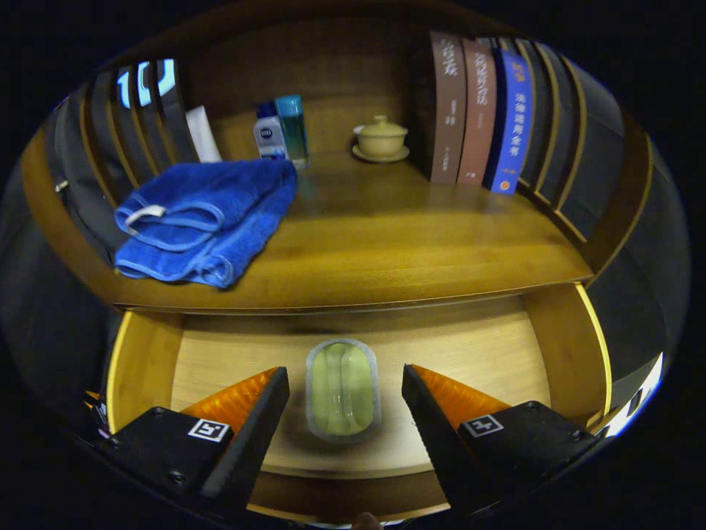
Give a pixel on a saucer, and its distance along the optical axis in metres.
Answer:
[382, 157], 0.318 metres

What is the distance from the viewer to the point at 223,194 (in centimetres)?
17.4

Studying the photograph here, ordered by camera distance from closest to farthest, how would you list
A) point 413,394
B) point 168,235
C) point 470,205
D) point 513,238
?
point 413,394 < point 168,235 < point 513,238 < point 470,205

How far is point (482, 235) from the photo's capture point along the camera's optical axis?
208 millimetres

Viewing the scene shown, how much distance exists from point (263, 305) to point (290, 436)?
0.17 metres

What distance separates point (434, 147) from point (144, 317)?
410 millimetres

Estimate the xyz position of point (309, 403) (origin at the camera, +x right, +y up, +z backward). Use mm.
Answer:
(-42, -158, -201)

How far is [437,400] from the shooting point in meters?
0.09

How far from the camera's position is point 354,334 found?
0.26 meters

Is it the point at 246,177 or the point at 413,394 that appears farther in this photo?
the point at 246,177

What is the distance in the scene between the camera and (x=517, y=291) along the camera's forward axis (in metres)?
0.16

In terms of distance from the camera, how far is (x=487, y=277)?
0.17m

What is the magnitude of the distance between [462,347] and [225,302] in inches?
9.84

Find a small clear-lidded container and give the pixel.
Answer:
(343,390)

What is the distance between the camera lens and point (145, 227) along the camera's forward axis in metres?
0.17

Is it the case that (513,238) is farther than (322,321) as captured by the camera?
No

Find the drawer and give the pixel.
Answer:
[574,354]

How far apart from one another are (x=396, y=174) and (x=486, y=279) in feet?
0.68

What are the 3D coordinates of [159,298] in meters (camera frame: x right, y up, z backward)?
(-0.179, -0.033, -0.168)

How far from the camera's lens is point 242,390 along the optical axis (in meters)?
0.10
